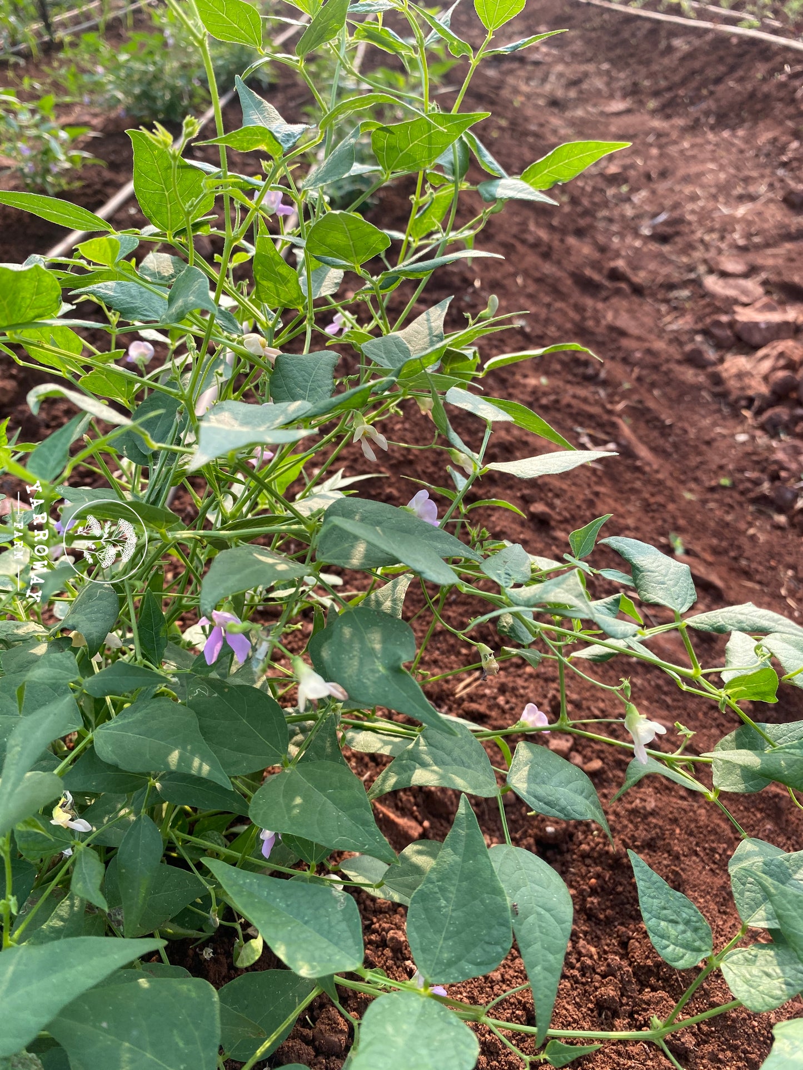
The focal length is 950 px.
A string stretched from the green leaf @ column 538, row 922 to the small rock in soil @ column 733, row 289 would measure 0.927 m.
The longest visible dimension of the green leaf @ column 538, row 922 is 0.088 m.
Between the green leaf @ column 538, row 922 and the small rock in soil @ column 733, row 289, the object deeper in the scene is the small rock in soil.
